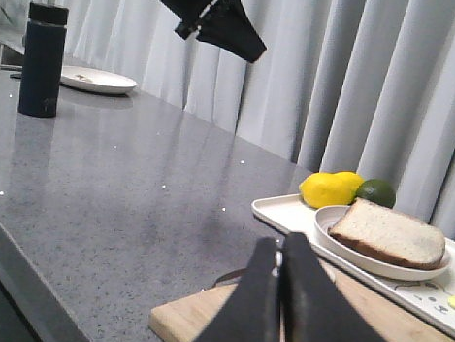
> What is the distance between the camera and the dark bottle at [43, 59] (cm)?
The depth is 91.7 cm.
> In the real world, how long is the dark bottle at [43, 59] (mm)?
215 mm end to end.
